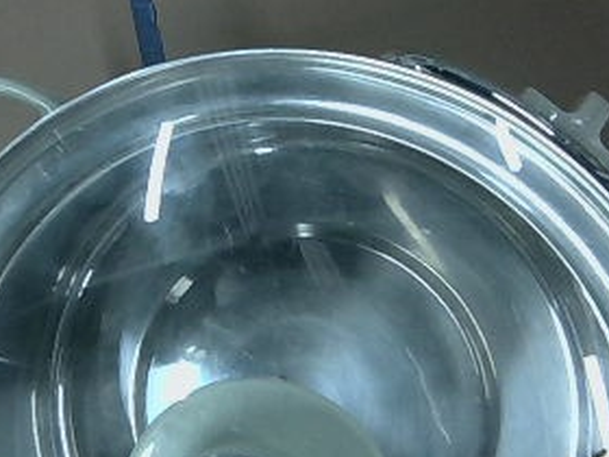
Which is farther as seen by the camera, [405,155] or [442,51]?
[442,51]

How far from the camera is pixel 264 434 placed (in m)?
0.241

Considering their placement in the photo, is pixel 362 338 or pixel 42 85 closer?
pixel 362 338

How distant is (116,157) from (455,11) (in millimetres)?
161

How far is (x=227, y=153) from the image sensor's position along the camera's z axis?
324mm

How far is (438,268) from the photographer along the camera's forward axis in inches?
14.05

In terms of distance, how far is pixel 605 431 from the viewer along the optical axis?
1.029 ft

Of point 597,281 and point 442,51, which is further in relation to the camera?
point 442,51

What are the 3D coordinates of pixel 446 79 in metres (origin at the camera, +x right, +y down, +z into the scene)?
(0.039, -0.041, 0.279)

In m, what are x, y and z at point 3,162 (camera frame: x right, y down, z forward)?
(-0.089, -0.020, 0.292)

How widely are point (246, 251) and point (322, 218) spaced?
1.26 inches

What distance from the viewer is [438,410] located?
0.363 metres

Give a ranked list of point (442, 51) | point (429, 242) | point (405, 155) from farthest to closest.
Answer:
point (442, 51) > point (429, 242) > point (405, 155)

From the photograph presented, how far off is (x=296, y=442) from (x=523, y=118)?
4.17 inches

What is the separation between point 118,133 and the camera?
29.6 centimetres

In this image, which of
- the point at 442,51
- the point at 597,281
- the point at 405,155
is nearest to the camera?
the point at 597,281

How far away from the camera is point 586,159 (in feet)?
0.899

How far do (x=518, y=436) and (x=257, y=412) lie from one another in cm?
13.8

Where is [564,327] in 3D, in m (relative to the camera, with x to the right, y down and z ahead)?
(0.085, 0.032, 0.337)

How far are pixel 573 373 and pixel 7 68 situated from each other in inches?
10.18

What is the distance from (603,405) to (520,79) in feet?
0.454

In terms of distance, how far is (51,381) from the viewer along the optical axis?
35.3cm

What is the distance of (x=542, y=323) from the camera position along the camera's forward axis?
34.5 centimetres
